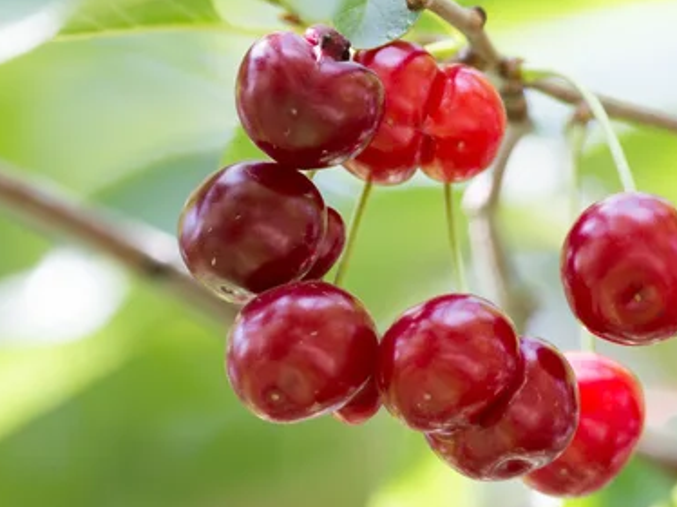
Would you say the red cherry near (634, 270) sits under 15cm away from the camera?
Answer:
no
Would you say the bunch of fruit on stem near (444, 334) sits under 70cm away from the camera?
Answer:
yes
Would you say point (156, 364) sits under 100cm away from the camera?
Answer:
yes
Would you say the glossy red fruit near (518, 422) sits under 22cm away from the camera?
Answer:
no
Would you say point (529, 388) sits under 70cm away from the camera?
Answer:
yes
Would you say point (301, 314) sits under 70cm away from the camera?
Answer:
yes
